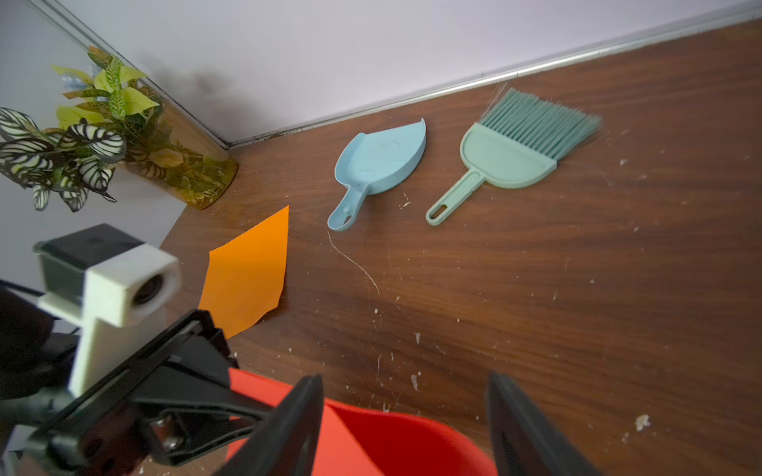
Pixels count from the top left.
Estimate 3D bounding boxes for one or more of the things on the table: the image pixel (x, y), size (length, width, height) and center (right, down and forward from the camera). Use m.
- green hand broom: [520, 138]; [0.193, 0.117, 0.016]; [0.135, -0.084, 0.310] m

